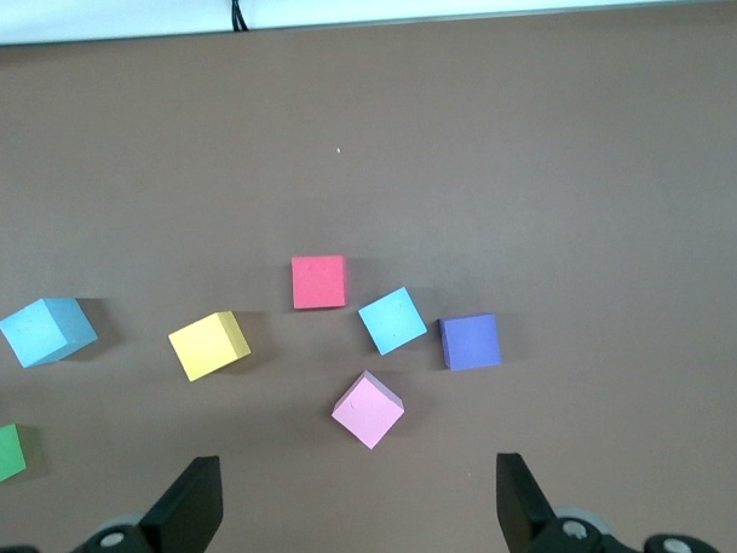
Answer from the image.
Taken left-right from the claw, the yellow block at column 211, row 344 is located 0.193 metres to the left.
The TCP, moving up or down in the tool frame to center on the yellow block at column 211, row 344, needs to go 0.044 metres down.
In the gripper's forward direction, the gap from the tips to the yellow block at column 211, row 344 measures 0.376 metres.
